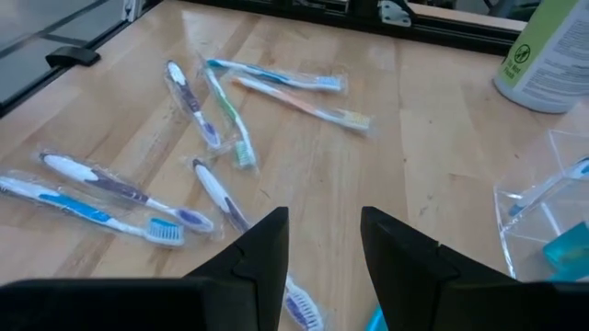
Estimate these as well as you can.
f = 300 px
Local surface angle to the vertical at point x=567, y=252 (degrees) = 2
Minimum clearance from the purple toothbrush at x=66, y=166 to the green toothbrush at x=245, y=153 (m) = 0.068
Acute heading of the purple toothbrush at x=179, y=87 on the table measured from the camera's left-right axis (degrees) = 60
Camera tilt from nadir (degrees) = 42
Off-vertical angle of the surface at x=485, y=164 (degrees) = 90
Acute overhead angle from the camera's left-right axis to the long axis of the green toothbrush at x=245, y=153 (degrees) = 68
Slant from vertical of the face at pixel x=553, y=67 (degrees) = 1
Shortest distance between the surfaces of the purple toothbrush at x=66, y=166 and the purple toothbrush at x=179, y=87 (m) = 0.078
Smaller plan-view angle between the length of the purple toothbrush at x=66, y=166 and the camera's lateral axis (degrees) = 22
